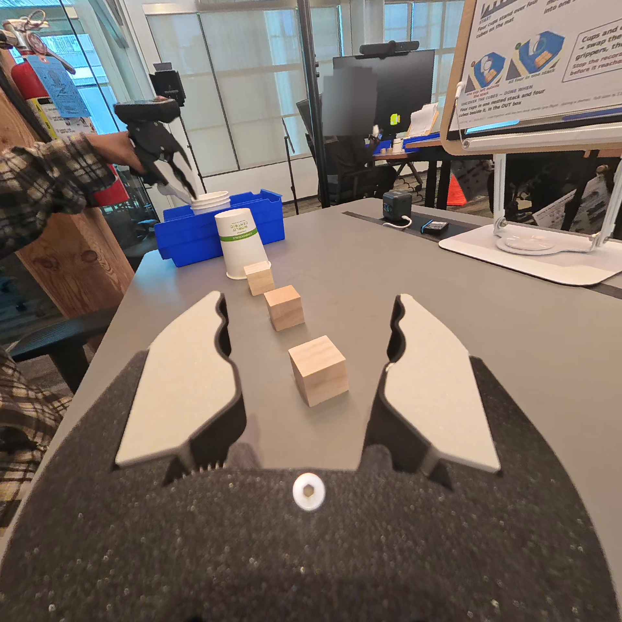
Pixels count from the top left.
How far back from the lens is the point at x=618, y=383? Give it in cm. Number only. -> 20.2
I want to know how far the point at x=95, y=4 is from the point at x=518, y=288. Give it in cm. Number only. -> 451.3
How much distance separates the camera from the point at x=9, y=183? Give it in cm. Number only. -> 42.4
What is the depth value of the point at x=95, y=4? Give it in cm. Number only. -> 261.7
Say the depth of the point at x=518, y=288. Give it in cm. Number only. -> 33.0
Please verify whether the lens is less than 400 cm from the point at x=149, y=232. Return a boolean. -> True
